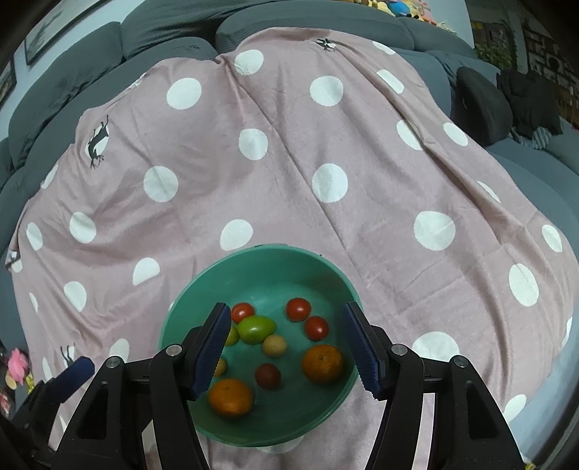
greater camera distance (pixel (228, 410), the pink cloth near (289, 144)) ... pink cloth near (289, 144)
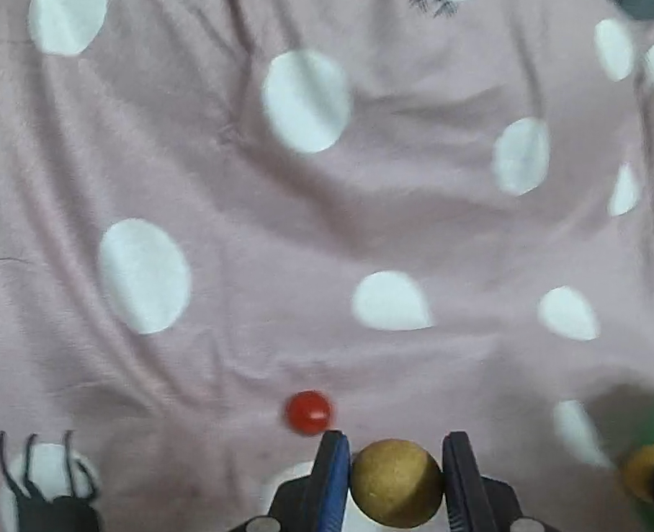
greater camera distance (pixel (56, 401), the cloth near (328, 188)) ... cloth near (328, 188)
